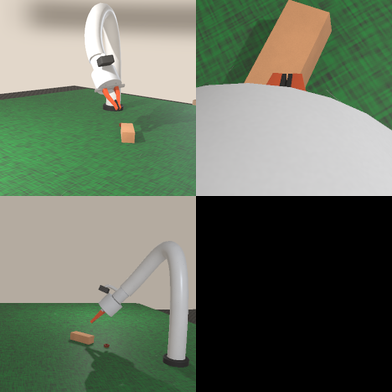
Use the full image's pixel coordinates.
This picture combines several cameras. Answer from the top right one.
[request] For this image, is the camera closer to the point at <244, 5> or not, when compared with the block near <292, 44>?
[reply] no
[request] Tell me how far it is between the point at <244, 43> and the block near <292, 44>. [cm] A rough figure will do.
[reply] 6 cm
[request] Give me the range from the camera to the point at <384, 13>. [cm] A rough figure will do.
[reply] 22 cm
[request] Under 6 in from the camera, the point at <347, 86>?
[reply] no
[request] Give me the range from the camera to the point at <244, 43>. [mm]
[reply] 242 mm
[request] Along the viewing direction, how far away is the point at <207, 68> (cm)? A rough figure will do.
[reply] 24 cm
